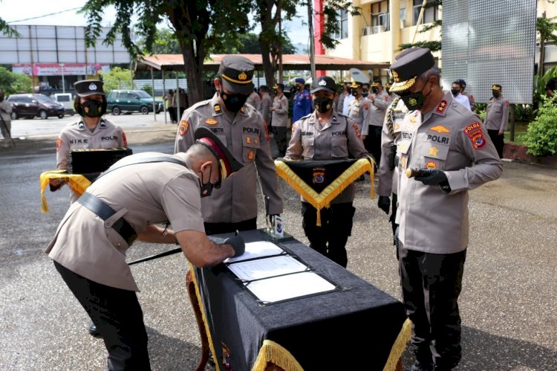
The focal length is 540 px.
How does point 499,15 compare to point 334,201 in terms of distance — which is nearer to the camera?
point 334,201

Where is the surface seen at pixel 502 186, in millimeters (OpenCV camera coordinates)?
(3998, 27, 9680)

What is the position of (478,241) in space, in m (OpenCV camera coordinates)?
(2.40, 0.67, 6.50)

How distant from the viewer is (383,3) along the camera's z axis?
3497 centimetres

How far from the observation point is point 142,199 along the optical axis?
261cm

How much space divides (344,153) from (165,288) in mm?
2196

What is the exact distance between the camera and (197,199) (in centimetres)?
256

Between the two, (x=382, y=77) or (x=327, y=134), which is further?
(x=382, y=77)

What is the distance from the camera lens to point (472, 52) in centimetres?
1449

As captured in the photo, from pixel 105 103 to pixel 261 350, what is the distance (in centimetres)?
360

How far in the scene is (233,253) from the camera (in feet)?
9.65

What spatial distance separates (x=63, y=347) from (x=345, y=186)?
2.76m

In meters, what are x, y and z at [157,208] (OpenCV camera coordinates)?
(-0.59, 0.11, 2.66)

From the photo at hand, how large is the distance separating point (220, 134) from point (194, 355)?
1.65 meters

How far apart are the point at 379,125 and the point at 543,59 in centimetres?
1152

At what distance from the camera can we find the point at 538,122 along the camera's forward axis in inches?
466

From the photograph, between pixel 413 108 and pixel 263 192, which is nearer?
pixel 413 108

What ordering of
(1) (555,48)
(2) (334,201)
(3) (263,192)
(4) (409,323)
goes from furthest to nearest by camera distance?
(1) (555,48)
(2) (334,201)
(3) (263,192)
(4) (409,323)

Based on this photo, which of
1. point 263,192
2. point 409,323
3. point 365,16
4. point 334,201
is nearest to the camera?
point 409,323

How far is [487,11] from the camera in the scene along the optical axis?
46.0ft

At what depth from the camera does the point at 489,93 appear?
45.8ft

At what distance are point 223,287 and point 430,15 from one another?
1254 inches

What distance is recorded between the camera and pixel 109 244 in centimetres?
264
